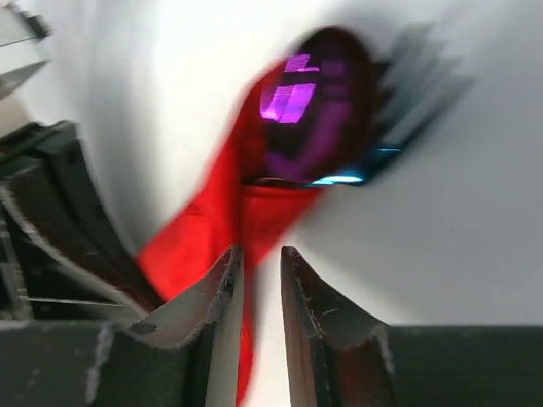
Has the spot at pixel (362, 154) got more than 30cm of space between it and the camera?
No.

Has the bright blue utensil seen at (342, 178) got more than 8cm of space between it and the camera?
Yes.

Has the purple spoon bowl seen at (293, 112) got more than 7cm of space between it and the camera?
Yes.

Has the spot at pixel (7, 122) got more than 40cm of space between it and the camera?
No.

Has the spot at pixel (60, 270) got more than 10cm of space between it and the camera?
Yes.

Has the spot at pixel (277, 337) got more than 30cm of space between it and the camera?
No.

